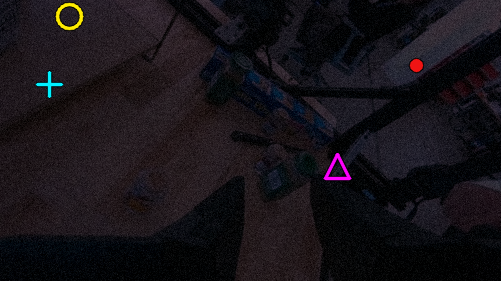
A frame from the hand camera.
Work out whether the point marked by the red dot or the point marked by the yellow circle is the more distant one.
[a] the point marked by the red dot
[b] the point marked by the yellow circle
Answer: a
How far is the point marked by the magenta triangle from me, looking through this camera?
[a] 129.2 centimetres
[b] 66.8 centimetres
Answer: b
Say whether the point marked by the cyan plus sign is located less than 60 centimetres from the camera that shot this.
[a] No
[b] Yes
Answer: b
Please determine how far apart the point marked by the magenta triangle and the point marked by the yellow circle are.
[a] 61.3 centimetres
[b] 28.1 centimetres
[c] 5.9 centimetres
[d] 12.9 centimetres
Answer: a
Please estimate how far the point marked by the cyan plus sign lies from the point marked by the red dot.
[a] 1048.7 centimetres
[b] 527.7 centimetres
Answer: b
